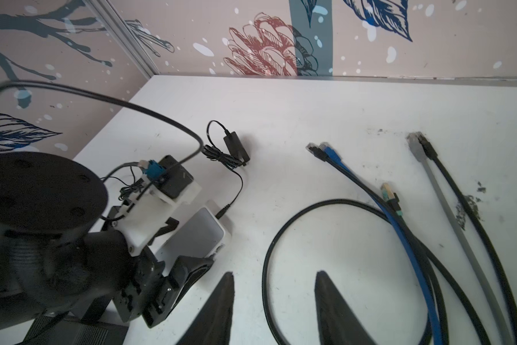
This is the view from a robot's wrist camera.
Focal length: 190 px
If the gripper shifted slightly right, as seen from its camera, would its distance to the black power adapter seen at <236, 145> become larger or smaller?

larger

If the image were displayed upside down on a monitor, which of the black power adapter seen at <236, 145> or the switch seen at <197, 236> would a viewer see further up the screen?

the switch

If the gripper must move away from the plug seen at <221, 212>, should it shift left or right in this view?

right

